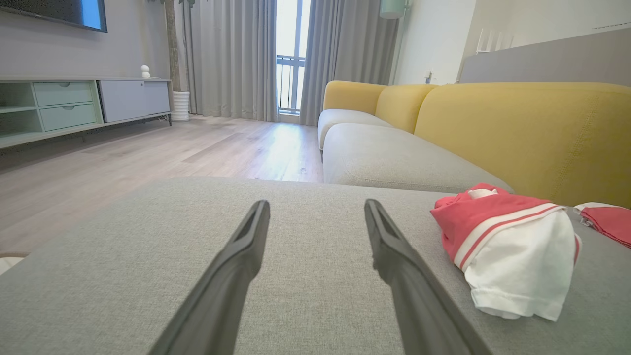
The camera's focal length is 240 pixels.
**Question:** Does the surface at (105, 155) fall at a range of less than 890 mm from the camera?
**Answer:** Nope.

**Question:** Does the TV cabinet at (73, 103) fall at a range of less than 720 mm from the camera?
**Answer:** Nope.

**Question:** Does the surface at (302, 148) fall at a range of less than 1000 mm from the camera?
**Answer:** Nope.

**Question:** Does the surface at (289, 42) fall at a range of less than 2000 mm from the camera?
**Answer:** Nope.

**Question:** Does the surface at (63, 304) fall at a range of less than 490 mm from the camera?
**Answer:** Yep.

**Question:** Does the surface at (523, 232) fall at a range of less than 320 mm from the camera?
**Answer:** Yep.

